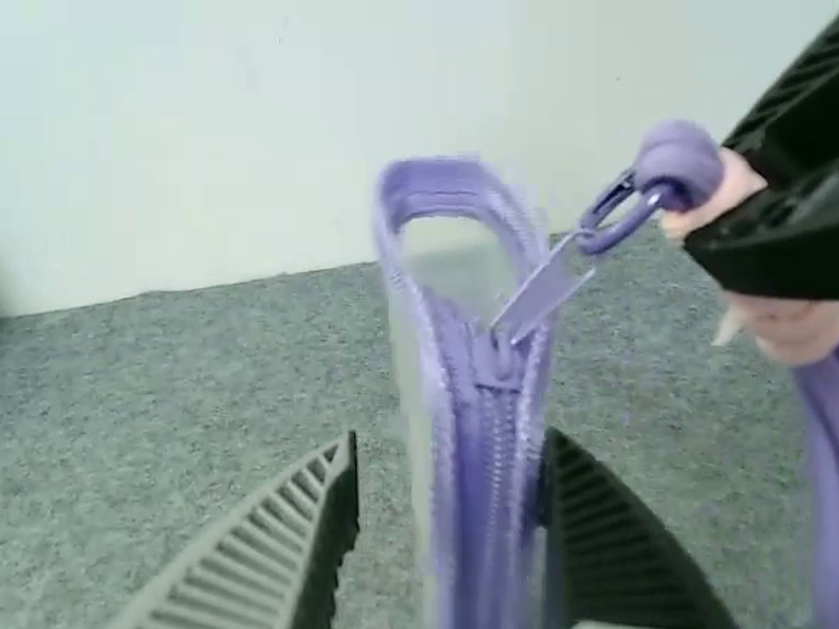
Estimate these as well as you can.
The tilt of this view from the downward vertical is 55°.
